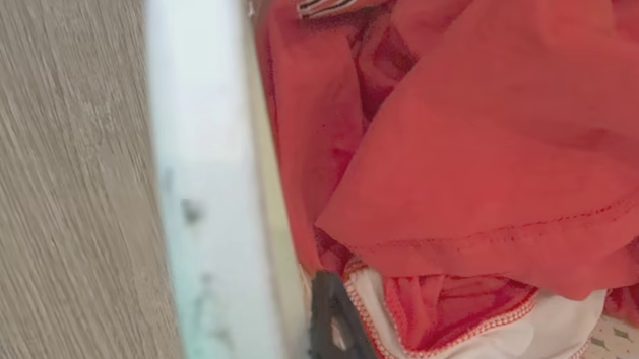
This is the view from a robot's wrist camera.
Input: For this photo, is the spot at 481,45 or the spot at 65,25 closer to the camera? Tell me briefly.
Output: The spot at 481,45 is the nearer one.
Input: What's the depth to the spot at 429,127? Tell me briefly.
Output: It's 0.137m away.
Input: Measure how far the spot at 540,181 and the spot at 401,224 are from each other. Tell me briefly.
Output: Somewhere around 0.043m.
Input: Which sits in front relative to the camera, the spot at 552,282 or the spot at 557,109? Tell me briefly.
Output: That would be the spot at 557,109.
Input: distance the spot at 552,282 and the spot at 429,127
Tell me briefly.
Output: Roughly 0.076m in a straight line.
Input: Estimate depth: the spot at 540,181. Tell me briefly.
Output: Its depth is about 0.148m.
